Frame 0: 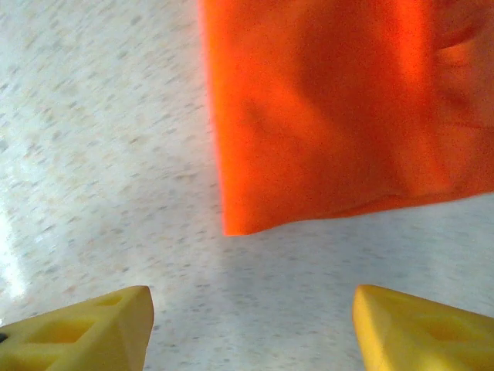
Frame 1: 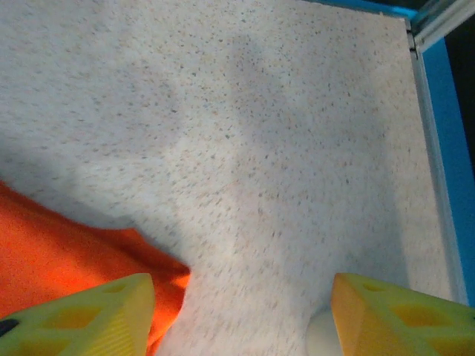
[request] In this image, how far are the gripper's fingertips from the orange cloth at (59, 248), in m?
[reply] Something like 0.163 m.
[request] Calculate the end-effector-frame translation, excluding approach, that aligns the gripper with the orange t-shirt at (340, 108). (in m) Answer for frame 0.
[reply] Slide 0.062 m to the right and 0.029 m up.
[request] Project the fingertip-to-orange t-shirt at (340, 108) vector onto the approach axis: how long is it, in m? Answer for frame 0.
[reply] About 0.147 m, forward only.
